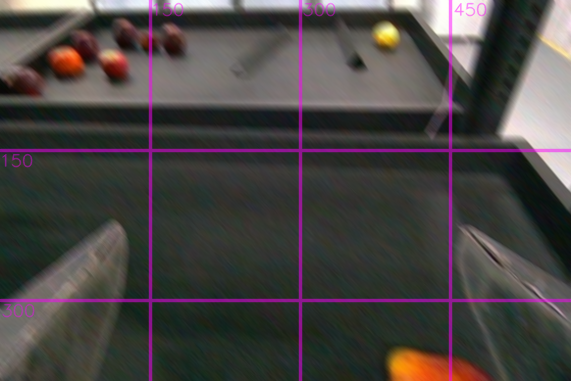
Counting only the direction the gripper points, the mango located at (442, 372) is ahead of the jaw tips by 17.9 cm.
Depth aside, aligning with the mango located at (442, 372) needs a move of 18.9 cm right and 35.2 cm down.
